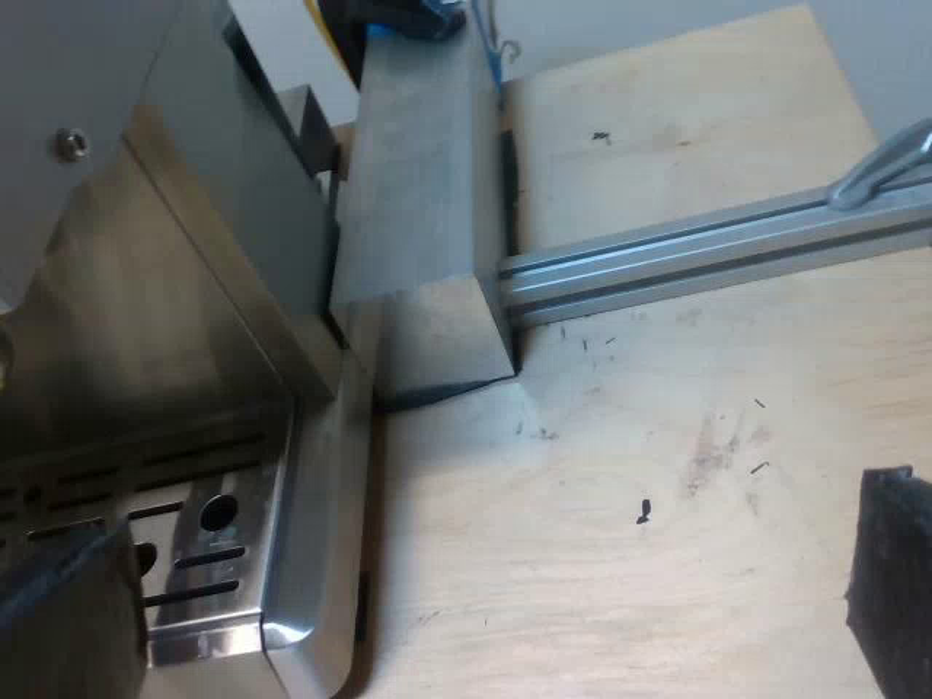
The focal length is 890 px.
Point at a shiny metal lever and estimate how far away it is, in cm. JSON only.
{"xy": [886, 163], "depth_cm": 45.3}
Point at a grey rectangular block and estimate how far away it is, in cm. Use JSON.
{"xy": [423, 190], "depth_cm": 48.4}
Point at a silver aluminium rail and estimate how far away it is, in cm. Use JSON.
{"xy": [699, 255], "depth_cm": 47.0}
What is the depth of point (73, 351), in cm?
41.3
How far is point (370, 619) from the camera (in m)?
0.411
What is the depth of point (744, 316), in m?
0.466
